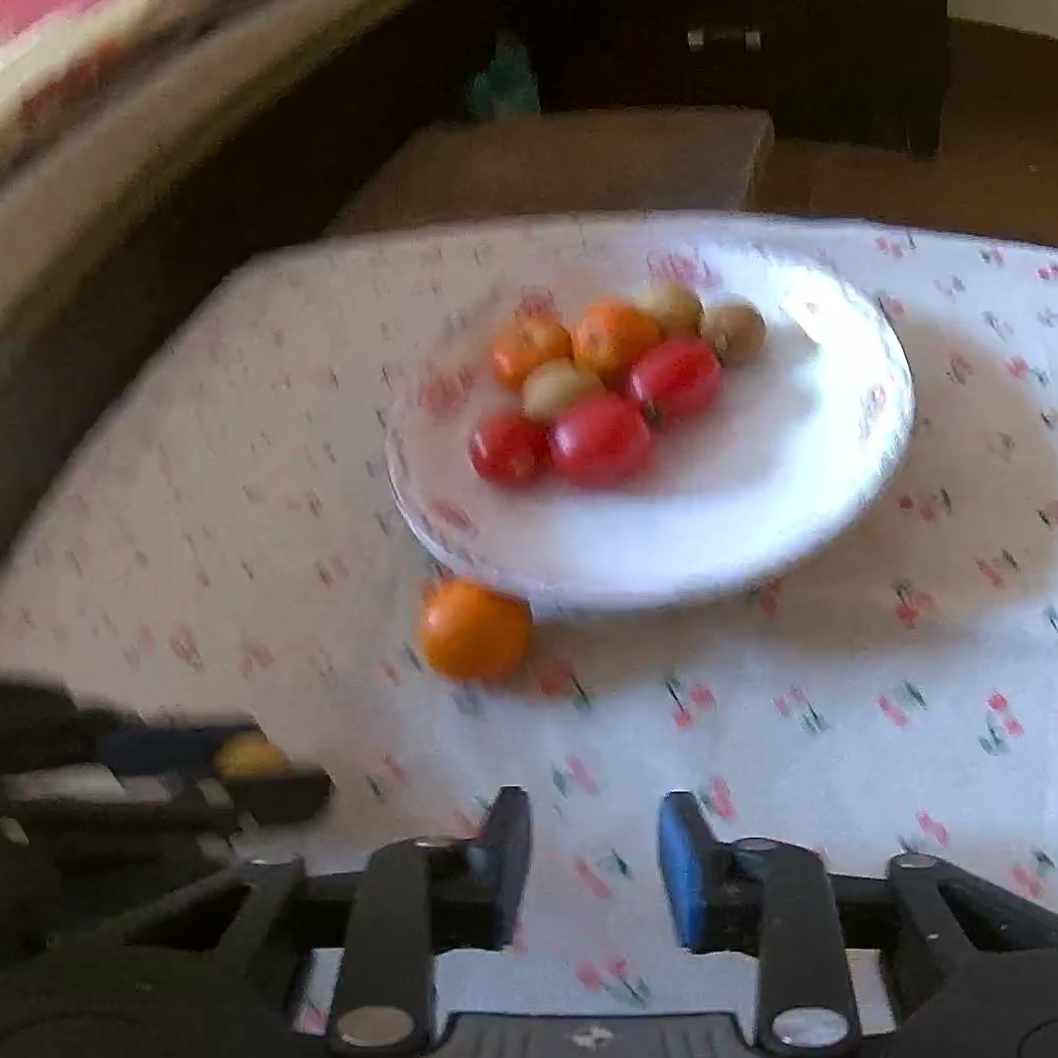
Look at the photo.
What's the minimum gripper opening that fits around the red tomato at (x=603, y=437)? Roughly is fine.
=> 3 centimeters
